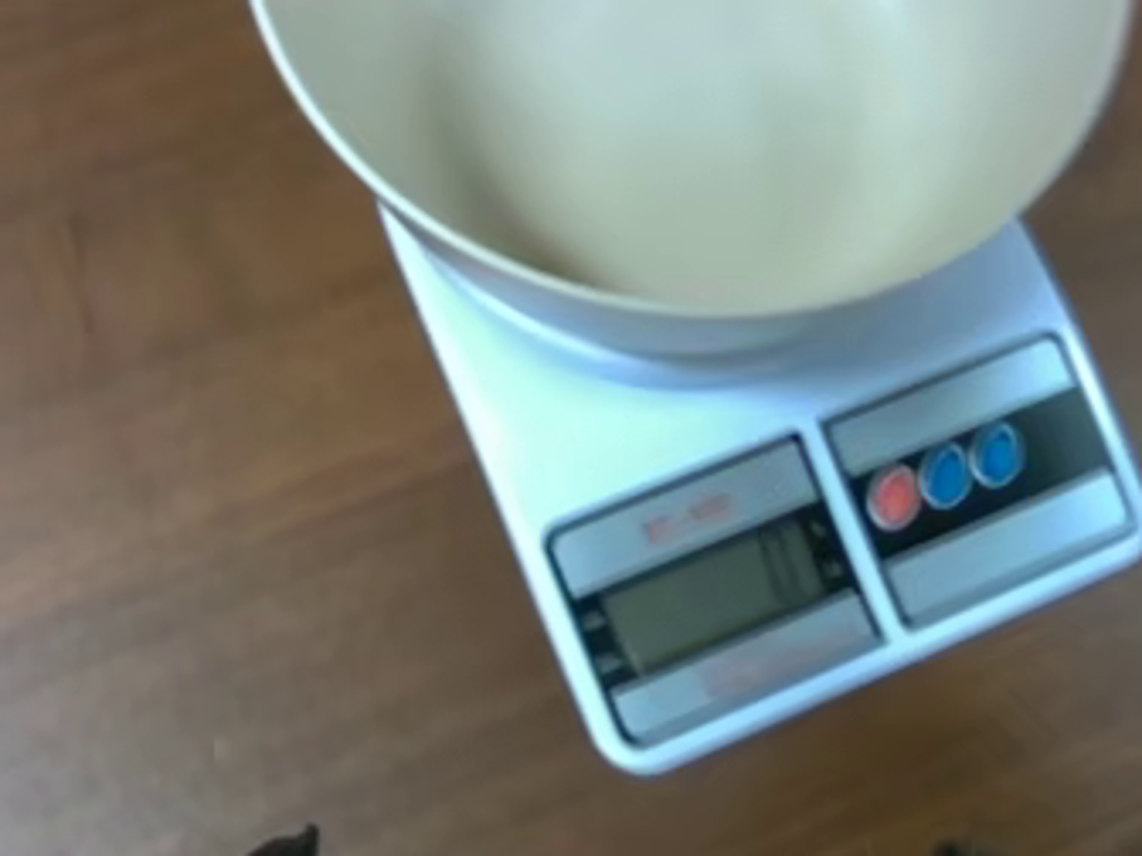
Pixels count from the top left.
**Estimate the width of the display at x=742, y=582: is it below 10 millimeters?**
No.

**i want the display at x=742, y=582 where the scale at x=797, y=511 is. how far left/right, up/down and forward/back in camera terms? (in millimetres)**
Right 13 millimeters / up 17 millimeters / forward 3 millimeters.

